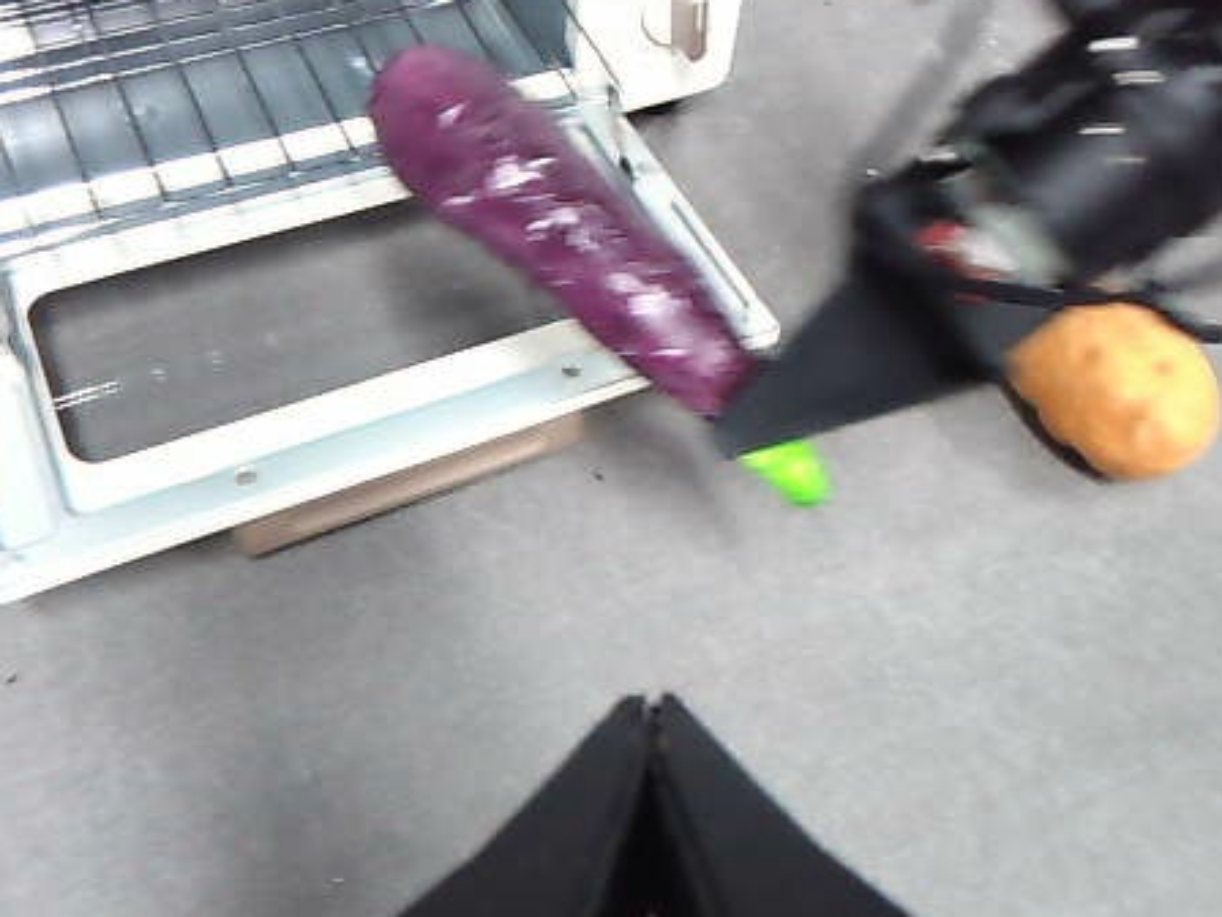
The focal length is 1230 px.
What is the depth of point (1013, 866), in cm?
41.9
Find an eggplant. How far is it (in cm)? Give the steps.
Pixel: (478, 151)
Endpoints: (525, 274), (603, 173)
Apparent span = sqrt((603 - 525)^2 + (274 - 173)^2) = 128 px
Actual span ≈ 4.1 cm
Depth = focal length * actual span / apparent span = 1230 * 4.1 / 128 = 39.4 cm
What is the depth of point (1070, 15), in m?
0.32
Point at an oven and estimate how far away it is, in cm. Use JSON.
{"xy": [72, 61], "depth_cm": 54.4}
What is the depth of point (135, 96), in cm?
53.4
